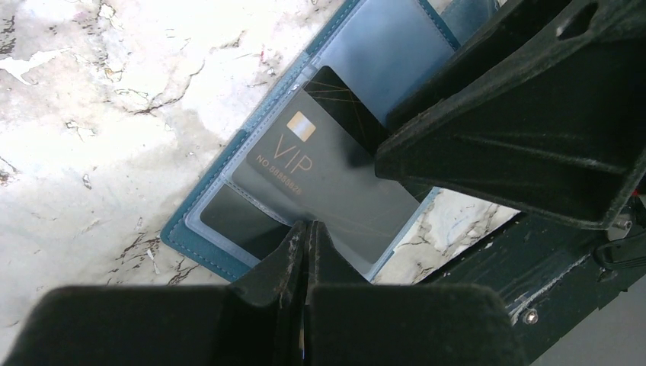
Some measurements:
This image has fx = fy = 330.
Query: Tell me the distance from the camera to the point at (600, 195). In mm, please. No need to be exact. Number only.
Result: 104
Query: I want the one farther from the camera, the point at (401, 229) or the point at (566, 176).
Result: point at (401, 229)
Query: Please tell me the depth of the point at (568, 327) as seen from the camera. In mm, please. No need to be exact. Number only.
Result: 261
